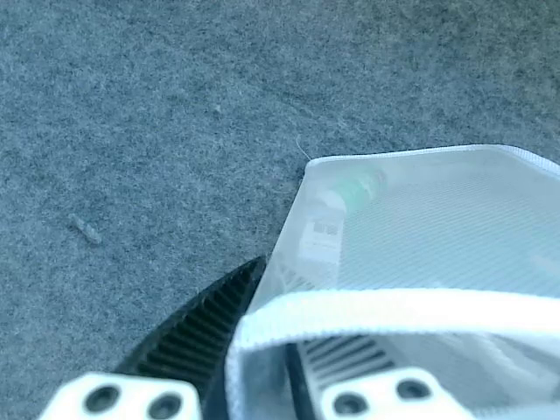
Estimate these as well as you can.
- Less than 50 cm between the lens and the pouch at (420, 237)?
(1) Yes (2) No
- 1
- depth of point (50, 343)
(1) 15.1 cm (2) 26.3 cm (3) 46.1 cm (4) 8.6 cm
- 2
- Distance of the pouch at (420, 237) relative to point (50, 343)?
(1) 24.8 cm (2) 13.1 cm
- 1
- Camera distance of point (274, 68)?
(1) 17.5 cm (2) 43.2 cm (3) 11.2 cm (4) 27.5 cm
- 4
